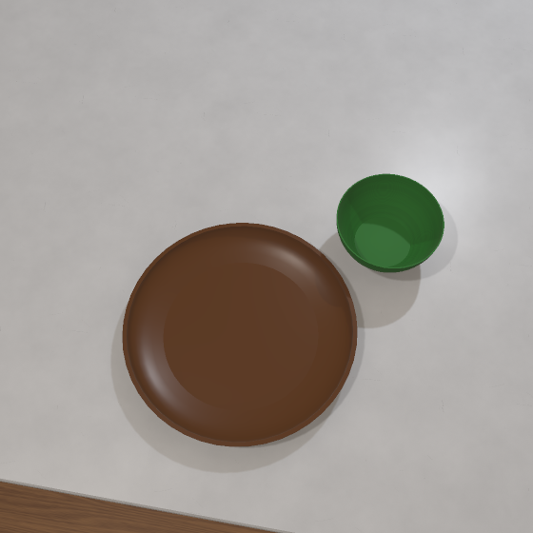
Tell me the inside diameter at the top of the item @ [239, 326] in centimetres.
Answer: 25.1 centimetres
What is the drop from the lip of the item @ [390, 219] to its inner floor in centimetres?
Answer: 5.6 centimetres
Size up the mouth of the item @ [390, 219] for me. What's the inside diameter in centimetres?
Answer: 11.8 centimetres
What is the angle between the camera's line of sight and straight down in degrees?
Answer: 24 degrees
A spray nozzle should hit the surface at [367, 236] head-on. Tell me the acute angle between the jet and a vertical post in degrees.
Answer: 0 degrees
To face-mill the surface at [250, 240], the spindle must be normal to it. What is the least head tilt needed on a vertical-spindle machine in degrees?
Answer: 28 degrees
